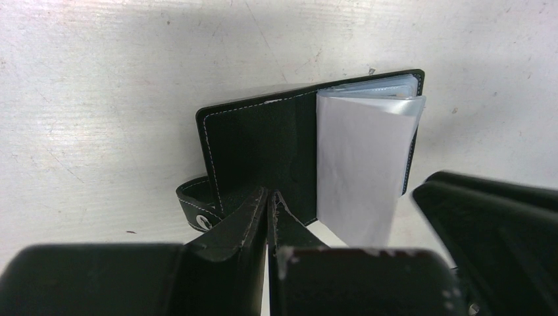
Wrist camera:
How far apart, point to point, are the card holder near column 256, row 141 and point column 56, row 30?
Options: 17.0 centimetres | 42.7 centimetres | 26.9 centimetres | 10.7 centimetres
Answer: 10.7 centimetres
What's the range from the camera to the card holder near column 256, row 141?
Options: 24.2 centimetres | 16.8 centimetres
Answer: 16.8 centimetres
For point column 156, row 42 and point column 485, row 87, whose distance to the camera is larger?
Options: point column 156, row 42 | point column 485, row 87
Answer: point column 485, row 87
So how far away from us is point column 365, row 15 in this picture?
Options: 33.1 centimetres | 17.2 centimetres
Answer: 17.2 centimetres
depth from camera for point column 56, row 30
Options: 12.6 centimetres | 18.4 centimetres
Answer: 12.6 centimetres
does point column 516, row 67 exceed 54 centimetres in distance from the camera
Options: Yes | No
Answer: No
